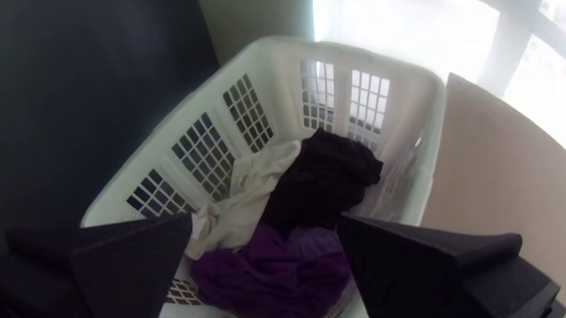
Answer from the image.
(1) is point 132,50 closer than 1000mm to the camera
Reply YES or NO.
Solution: YES
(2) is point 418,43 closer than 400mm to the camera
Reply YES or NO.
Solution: NO
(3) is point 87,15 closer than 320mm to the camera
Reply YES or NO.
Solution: NO
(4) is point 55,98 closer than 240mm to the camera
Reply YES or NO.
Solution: NO
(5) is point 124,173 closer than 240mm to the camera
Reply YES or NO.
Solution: NO
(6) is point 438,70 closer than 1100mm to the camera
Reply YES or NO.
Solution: YES
